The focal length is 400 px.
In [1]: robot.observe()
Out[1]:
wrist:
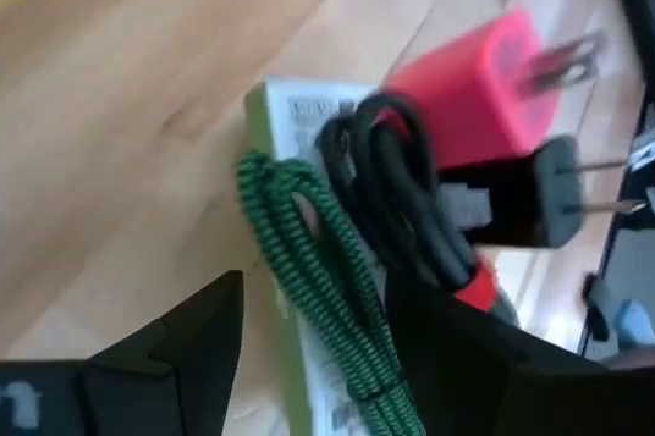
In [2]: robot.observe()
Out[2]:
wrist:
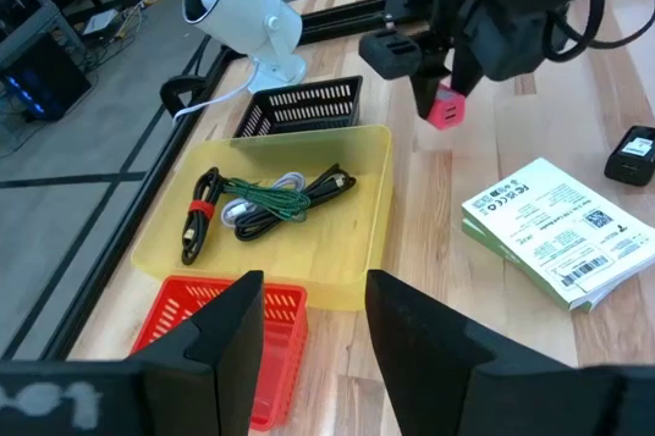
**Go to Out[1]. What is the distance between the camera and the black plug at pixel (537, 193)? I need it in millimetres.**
roughly 113 mm

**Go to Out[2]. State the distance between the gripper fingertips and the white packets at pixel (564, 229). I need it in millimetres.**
roughly 286 mm

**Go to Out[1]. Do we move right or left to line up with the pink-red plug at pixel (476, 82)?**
right

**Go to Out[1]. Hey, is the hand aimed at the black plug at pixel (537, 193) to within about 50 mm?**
no

